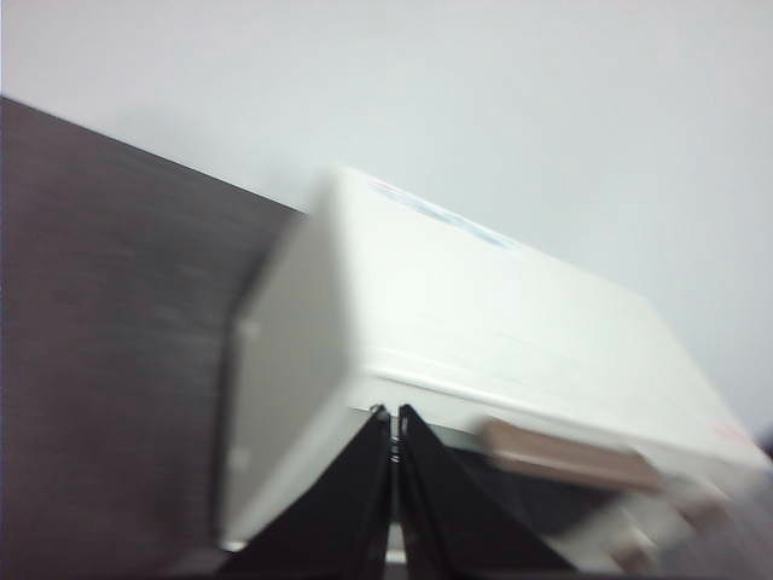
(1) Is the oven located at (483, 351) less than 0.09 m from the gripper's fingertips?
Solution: no
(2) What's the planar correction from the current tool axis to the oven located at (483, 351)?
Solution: 0.049 m right, 0.069 m down
